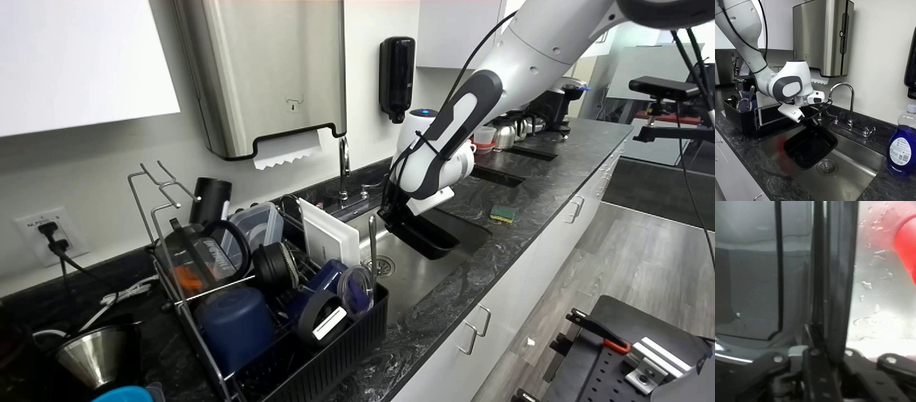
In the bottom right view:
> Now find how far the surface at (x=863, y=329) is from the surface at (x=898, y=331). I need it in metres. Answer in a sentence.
Measured in 3D, the distance from the surface at (x=898, y=331) to the surface at (x=863, y=329) is 0.055 metres.
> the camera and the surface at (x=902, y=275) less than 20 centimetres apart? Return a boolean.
false
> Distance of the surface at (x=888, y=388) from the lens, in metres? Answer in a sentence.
The distance from the camera to the surface at (x=888, y=388) is 0.098 metres.
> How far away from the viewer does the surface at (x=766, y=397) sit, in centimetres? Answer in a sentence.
From where the picture was taken, the surface at (x=766, y=397) is about 12.0 centimetres away.
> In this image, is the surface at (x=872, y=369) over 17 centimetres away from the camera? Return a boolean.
false
